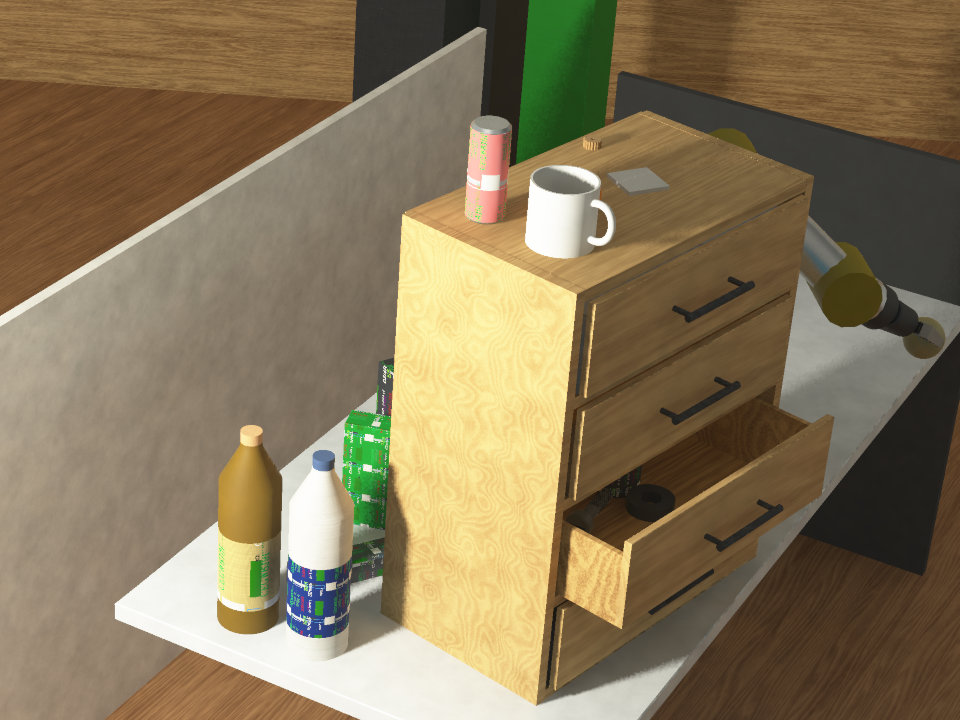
The picture puts point (633, 109) at a depth of 14.4 feet.
The camera is separated from the can at (488, 169) by 9.5 feet.
Looking through the camera, the bottle at (249, 538) is about 10.2 feet away.
The camera's distance to point (592, 166) comes out to 10.2 feet.
Given point (597, 122) and point (338, 592), the farther one from the lens is point (597, 122).
The actual distance between the can at (488, 169) and point (543, 669) is close to 2.3 feet.
Point (650, 325) lies at a distance from the bottle at (249, 538) of about 2.1 feet.
